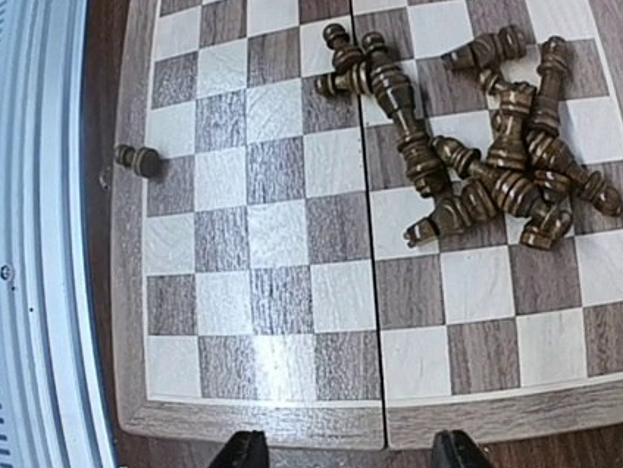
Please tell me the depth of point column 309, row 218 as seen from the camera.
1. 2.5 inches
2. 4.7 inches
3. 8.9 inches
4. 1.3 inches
3
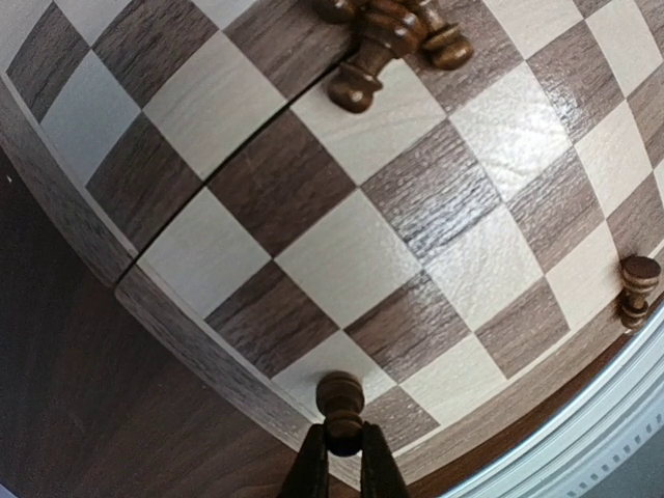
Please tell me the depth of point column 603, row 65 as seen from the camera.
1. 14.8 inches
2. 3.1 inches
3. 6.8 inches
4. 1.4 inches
2
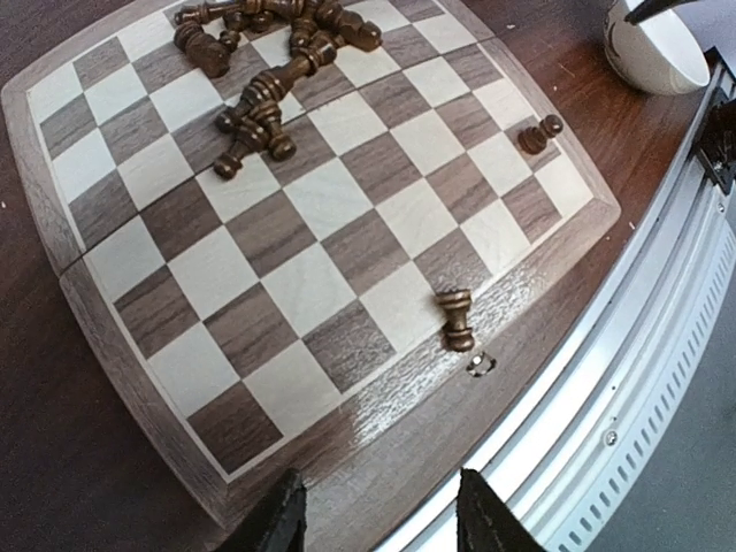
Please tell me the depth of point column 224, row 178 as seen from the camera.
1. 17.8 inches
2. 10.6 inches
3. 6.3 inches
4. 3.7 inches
3
